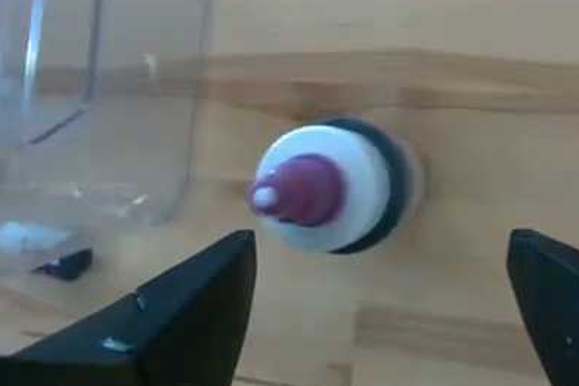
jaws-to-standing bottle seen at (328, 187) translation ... Left: 0.02 m, up: 0.01 m, forward: 0.02 m.
